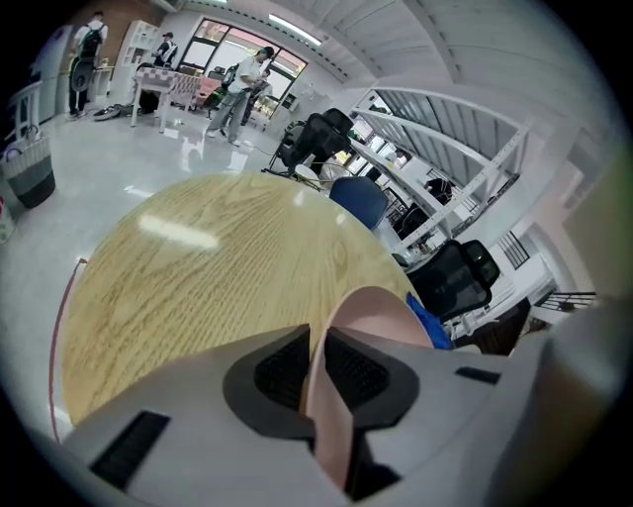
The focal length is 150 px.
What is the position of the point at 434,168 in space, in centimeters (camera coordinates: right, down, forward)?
(128.9, -91.6, 124.4)

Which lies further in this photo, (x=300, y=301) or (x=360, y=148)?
(x=360, y=148)

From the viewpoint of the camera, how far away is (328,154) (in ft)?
4.880

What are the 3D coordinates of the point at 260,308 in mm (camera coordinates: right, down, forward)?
(-44, 44, 113)

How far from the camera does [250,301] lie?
0.364ft

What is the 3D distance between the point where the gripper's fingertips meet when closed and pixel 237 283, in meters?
0.077

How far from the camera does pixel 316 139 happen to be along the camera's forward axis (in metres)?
1.290

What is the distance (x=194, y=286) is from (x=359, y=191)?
3.627 feet

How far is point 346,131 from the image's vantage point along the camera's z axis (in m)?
1.256

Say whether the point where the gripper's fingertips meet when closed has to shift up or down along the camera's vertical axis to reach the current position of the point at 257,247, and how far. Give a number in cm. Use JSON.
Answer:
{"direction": "up", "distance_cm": 6.0}

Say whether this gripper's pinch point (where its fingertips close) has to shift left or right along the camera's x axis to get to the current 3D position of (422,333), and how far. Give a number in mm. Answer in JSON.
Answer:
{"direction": "right", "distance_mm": 135}

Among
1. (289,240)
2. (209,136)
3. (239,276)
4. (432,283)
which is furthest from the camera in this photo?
(209,136)

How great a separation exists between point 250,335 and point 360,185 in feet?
3.704

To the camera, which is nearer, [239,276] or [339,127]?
[239,276]

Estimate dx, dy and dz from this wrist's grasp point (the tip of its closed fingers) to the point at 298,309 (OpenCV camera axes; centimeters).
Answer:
(-2.4, -0.1, 2.4)

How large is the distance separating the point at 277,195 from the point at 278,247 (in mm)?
110

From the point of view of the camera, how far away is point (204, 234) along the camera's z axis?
0.381 ft

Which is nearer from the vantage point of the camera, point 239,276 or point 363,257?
point 239,276

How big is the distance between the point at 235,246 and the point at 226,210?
49mm

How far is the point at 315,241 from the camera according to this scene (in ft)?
0.716

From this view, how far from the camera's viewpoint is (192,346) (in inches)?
2.67

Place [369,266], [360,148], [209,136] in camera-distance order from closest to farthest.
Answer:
[369,266] → [360,148] → [209,136]

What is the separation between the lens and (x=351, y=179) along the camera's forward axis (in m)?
1.022

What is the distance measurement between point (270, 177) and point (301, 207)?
84 mm

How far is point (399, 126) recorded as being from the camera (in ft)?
3.628

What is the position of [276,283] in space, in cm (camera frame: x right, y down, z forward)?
(-3.7, 2.8, 13.6)

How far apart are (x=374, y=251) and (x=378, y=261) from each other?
0.035 metres
